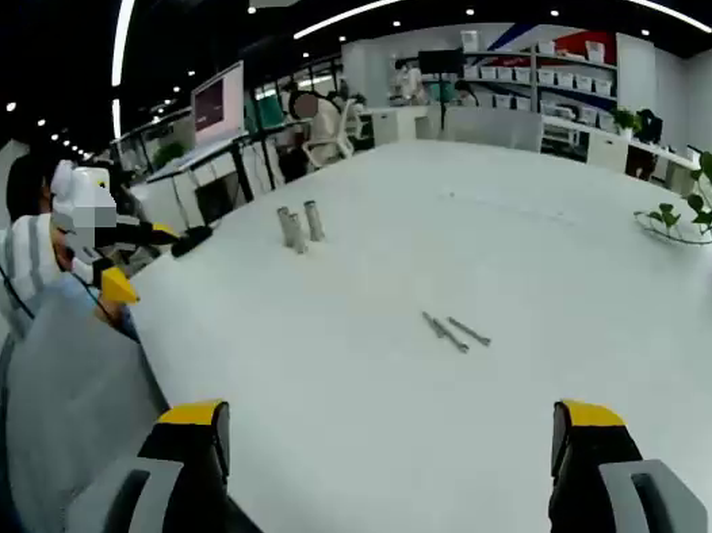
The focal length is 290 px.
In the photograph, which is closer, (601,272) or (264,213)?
(601,272)

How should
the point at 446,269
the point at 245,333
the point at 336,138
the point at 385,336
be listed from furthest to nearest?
the point at 336,138 > the point at 446,269 > the point at 245,333 > the point at 385,336

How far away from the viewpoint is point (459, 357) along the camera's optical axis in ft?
0.768

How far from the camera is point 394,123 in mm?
3260

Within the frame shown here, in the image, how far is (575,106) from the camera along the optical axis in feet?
10.223

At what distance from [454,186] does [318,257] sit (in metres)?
0.363

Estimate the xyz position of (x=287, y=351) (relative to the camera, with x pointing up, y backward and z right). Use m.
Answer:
(-0.085, -0.277, -0.071)

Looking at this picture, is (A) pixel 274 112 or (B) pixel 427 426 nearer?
(B) pixel 427 426

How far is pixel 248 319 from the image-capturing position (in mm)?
327

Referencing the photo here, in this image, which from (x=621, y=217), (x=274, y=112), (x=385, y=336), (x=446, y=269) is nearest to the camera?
(x=385, y=336)

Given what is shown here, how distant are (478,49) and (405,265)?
18.144 feet

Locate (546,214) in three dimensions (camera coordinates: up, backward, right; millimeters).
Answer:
(100, -434, 343)

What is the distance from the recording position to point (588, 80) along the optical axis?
2.687 metres

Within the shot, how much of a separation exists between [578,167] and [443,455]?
97.3cm

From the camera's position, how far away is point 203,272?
0.450 metres

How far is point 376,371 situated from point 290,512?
0.469ft

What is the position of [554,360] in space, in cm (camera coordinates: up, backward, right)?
(-8.5, -20.4, 17.8)

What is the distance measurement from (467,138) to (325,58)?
220.93 inches

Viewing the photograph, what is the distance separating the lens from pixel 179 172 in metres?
0.635

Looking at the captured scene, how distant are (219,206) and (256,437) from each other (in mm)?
2406

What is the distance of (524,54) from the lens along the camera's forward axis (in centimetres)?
319.0

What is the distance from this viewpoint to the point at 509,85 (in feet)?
12.373

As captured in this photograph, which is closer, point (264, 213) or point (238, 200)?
point (264, 213)
